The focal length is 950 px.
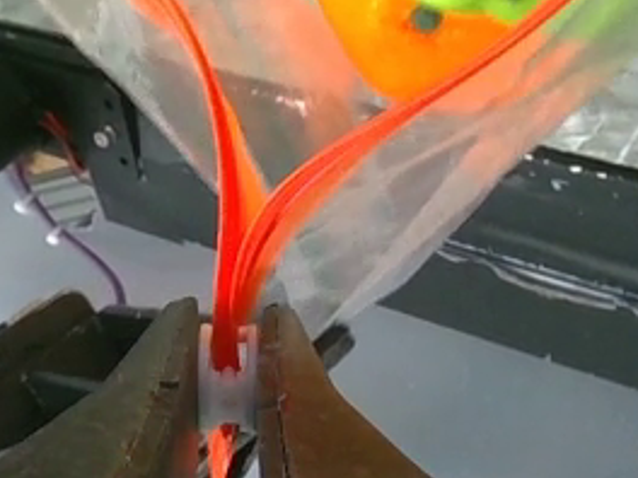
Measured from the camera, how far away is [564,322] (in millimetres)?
450

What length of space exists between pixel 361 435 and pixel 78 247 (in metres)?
0.578

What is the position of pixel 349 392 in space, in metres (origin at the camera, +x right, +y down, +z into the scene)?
(0.018, 0.093, 0.585)

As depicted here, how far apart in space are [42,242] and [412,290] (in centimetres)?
31.5

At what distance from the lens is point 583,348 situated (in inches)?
17.87

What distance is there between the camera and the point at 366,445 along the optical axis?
0.090 meters

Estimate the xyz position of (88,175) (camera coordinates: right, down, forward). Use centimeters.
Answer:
(-14.5, -4.0, 58.9)

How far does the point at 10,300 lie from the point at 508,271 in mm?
475

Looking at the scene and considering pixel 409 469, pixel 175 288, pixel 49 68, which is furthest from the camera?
pixel 175 288

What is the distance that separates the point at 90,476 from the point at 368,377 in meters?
0.492

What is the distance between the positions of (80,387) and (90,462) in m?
0.113

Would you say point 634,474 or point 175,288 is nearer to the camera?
point 634,474

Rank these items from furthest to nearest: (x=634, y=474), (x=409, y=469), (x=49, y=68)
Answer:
1. (x=49, y=68)
2. (x=634, y=474)
3. (x=409, y=469)

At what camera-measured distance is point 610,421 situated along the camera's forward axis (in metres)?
0.481

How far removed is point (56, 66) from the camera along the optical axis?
1.758 feet

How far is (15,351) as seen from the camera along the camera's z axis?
0.208 metres

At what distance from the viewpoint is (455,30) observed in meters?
0.209

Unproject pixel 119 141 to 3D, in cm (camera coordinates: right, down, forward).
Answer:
(-11.6, -5.7, 54.6)

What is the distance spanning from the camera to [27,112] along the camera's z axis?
560 millimetres

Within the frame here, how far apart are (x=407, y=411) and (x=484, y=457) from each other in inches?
2.00

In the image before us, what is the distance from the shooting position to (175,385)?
10.6 cm

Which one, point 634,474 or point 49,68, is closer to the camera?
point 634,474
